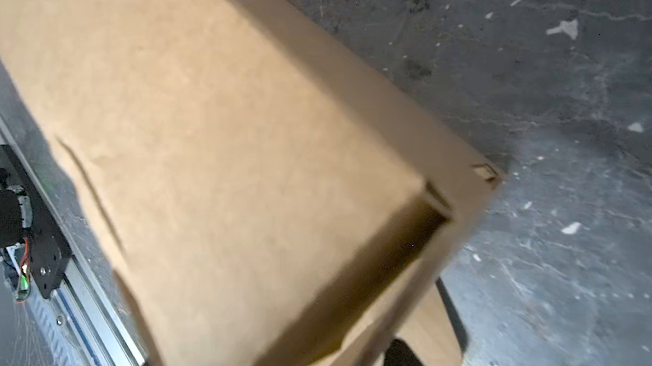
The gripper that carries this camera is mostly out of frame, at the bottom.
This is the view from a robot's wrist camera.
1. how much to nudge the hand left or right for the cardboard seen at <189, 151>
Left 17 millimeters.
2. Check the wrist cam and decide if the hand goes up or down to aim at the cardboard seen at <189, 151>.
Up.
